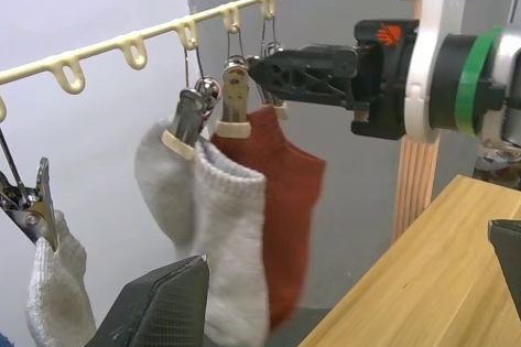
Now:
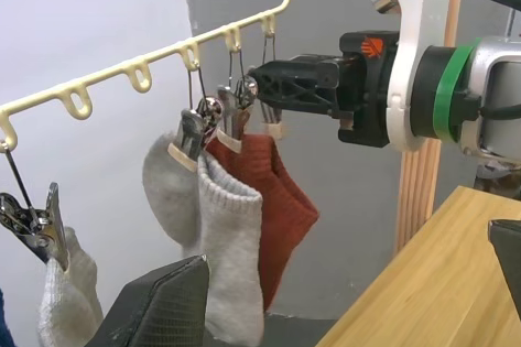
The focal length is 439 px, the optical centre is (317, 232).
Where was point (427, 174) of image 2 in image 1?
[426, 161]
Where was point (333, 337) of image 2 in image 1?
[330, 322]
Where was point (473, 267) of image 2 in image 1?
[470, 254]
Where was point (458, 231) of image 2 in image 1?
[456, 219]
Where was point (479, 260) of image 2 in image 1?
[477, 248]
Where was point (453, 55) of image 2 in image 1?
moved
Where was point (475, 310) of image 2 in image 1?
[472, 297]
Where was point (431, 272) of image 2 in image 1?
[428, 259]
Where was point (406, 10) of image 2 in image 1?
moved
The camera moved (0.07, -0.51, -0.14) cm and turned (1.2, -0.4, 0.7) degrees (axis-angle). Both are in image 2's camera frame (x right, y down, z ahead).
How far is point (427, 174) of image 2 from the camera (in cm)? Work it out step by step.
In image 1: (426, 161)
Lens distortion: small
Corrected for the turn = (426, 161) rotated by (-1.2, 0.4, -0.7) degrees = (428, 169)
Shift in y = 169 - 174 = -5 px, too small to triangulate
Depth ≈ 50.2 cm
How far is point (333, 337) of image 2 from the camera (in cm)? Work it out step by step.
In image 1: (330, 322)
Lens distortion: small
Corrected for the turn = (330, 322) rotated by (-1.2, 0.4, -0.7) degrees = (334, 331)
Shift in y = 331 - 337 = -6 px, too small to triangulate
Depth ≈ 38.8 cm
